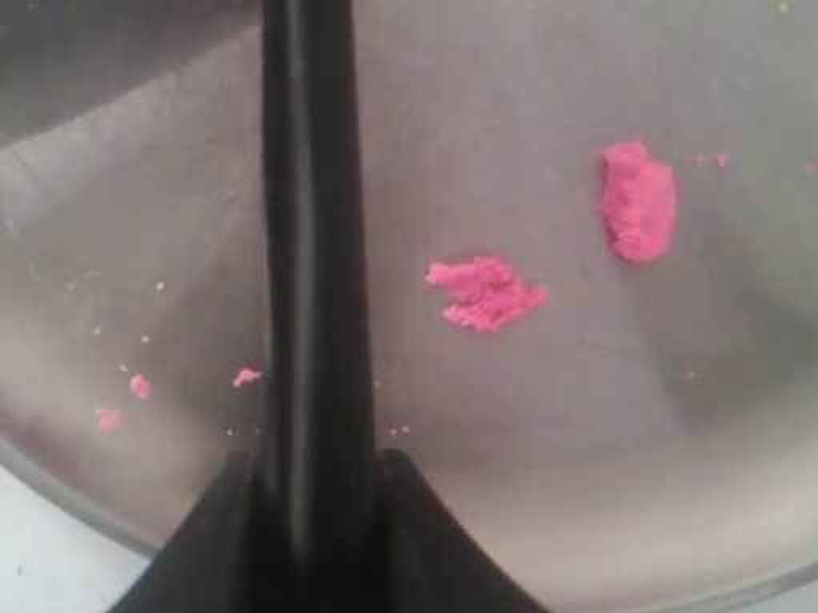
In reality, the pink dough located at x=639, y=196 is 13 mm wide.
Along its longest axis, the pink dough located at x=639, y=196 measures 21 mm.
